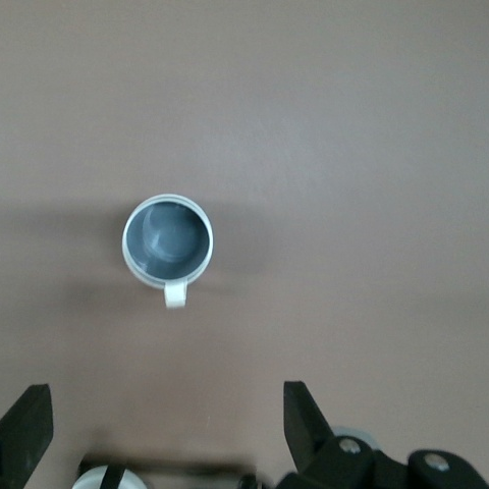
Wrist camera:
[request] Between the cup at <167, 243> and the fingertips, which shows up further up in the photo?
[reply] the cup at <167, 243>
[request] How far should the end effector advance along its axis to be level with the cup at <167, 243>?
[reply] 28.1 cm
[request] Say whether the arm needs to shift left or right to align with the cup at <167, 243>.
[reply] left
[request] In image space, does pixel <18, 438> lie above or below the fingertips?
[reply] below
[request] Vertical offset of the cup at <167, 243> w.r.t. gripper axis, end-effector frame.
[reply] 3.0 cm up
